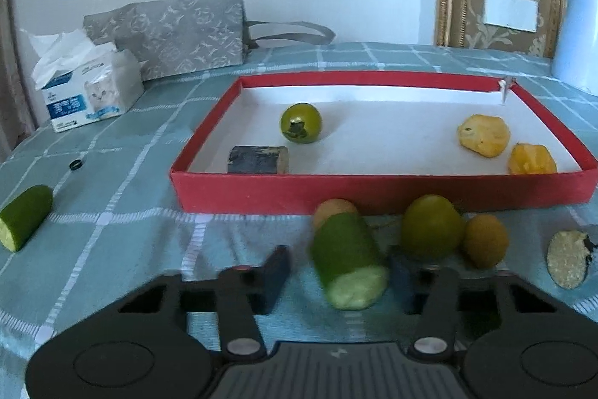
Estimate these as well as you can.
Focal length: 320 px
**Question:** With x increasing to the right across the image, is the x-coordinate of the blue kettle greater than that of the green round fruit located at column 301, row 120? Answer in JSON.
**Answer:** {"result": "yes"}

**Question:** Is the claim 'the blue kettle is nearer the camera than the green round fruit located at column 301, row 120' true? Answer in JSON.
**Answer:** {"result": "no"}

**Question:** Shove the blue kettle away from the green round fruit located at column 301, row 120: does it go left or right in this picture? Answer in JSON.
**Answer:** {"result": "right"}

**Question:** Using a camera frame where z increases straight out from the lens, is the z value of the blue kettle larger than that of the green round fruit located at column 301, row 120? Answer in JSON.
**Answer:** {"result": "yes"}

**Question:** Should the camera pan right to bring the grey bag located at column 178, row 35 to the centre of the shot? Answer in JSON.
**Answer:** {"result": "no"}

